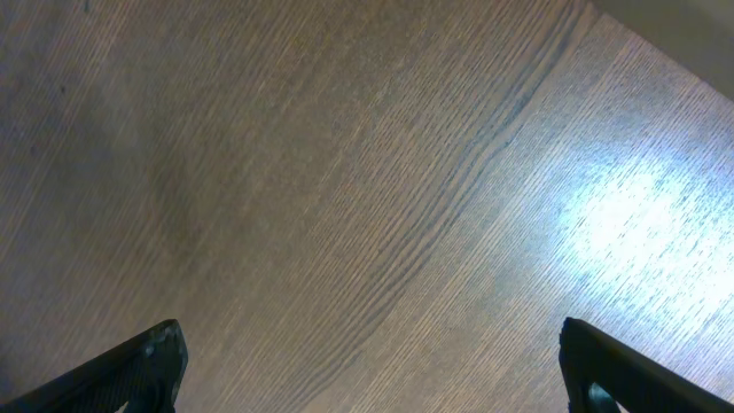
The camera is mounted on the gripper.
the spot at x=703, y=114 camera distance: 25.3 centimeters
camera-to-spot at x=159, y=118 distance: 27.4 centimeters
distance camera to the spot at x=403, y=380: 28.8 centimeters
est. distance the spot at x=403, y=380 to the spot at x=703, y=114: 28.6 centimeters
